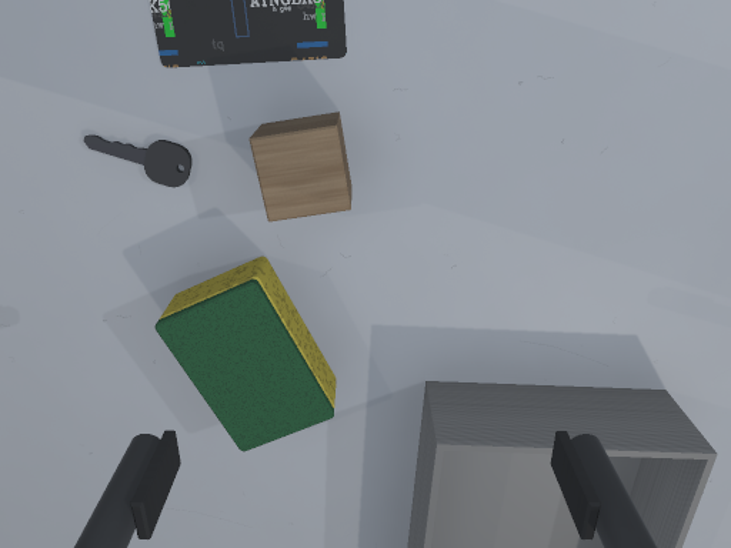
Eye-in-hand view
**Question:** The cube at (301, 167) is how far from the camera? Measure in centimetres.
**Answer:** 25.2 cm

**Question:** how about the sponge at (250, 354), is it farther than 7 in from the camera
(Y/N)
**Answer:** Y

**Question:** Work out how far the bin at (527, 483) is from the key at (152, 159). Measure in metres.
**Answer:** 0.295 m

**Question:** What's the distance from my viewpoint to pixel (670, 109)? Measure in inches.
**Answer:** 11.0 in

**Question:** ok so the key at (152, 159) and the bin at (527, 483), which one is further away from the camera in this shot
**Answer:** the bin

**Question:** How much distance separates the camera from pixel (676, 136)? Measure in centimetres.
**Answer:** 28.5 cm

